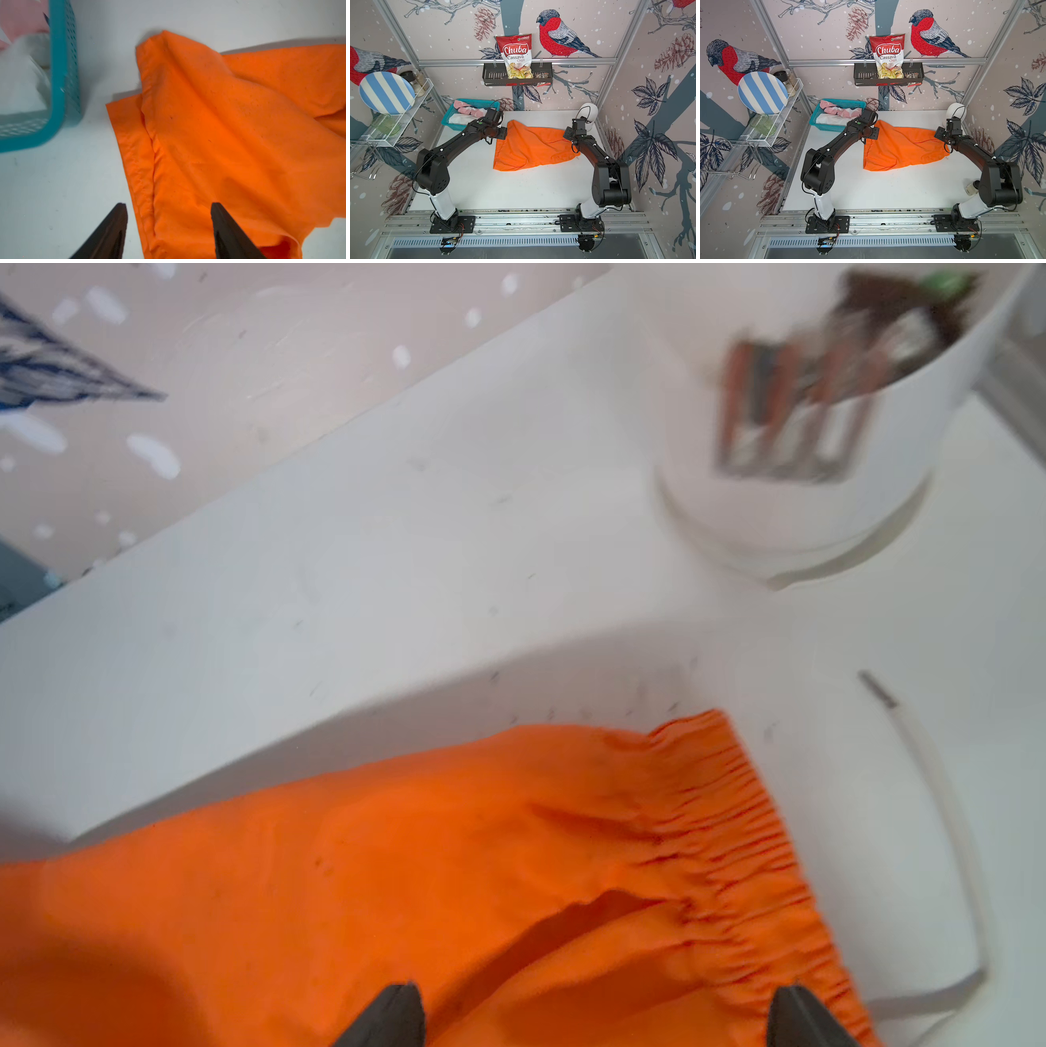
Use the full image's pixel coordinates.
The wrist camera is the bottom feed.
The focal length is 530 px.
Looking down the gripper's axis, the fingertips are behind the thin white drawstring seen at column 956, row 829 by 97mm.
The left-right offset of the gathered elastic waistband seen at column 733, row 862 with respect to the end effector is 46mm to the right.
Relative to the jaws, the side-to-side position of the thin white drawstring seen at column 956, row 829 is 135mm to the right.
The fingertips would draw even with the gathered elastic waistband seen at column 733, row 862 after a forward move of 72mm.
